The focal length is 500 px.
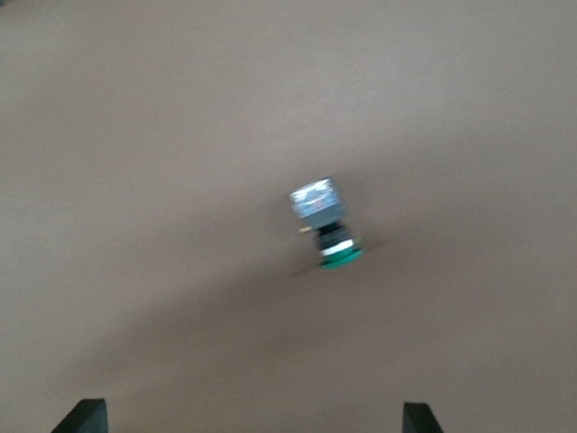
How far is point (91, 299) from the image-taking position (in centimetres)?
51.2

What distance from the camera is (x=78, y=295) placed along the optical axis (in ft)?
1.681

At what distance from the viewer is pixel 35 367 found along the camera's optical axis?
529 millimetres

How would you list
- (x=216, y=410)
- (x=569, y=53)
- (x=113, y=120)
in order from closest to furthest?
(x=569, y=53)
(x=113, y=120)
(x=216, y=410)

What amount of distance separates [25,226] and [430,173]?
15.79 inches

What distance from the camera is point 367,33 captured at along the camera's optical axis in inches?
17.59

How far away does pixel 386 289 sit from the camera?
1.577 ft

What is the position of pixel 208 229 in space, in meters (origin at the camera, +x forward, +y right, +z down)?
(0.489, -0.077, 0.013)

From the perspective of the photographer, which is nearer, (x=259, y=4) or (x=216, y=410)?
(x=259, y=4)

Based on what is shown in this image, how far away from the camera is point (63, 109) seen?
48.5 cm

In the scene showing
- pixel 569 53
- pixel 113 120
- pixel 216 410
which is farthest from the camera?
pixel 216 410

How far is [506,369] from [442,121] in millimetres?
248

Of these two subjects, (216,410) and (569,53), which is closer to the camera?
(569,53)

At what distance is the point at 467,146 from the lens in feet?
1.485

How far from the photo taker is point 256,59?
46.0 centimetres

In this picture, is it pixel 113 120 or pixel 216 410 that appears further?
pixel 216 410

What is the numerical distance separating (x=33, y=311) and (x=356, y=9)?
1.429 ft

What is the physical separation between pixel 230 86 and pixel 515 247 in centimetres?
30.2

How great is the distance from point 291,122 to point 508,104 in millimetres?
193

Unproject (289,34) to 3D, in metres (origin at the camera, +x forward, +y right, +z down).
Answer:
(0.454, 0.001, -0.162)

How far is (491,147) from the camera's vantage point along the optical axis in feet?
1.479

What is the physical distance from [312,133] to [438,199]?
0.131 m

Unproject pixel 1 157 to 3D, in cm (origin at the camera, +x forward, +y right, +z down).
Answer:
(49.8, -28.3, -5.8)
